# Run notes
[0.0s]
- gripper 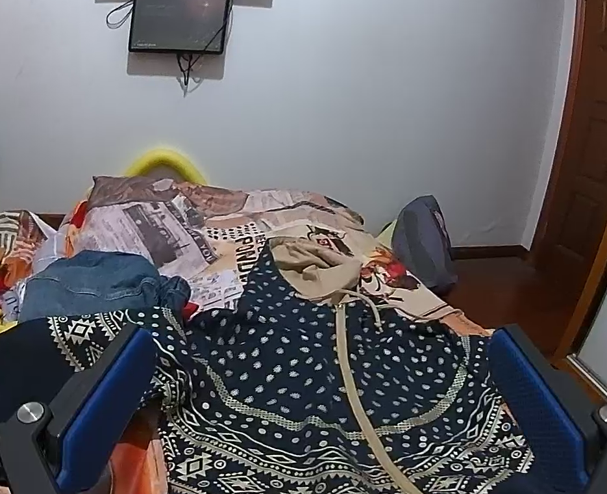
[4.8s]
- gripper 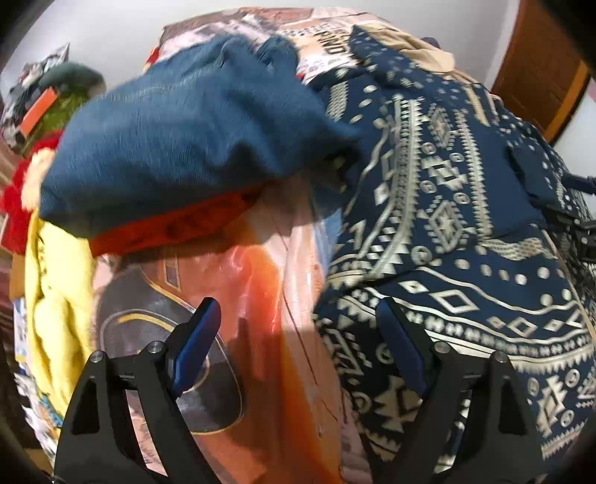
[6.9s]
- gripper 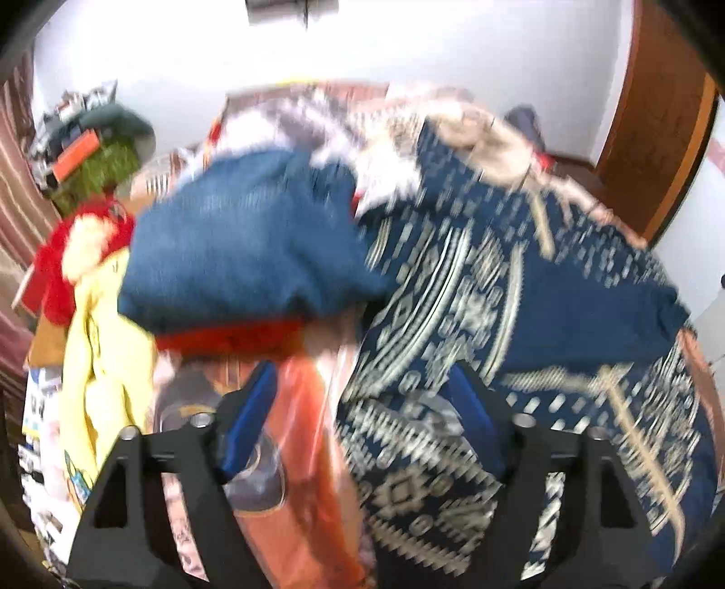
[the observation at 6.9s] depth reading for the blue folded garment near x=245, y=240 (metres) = 0.21
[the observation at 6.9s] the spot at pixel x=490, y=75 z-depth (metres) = 1.05
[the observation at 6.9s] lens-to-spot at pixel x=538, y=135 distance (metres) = 1.13
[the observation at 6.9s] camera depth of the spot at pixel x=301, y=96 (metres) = 0.50
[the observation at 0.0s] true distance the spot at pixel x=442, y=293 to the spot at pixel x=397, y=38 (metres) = 1.21
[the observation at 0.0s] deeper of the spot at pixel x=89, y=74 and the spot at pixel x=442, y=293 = spot at pixel x=442, y=293
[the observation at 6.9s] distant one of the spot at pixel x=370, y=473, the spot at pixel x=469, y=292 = spot at pixel x=469, y=292
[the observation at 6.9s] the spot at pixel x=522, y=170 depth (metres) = 0.32
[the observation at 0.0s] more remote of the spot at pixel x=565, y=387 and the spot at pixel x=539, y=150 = spot at pixel x=539, y=150
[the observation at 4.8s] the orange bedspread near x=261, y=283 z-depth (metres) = 0.17
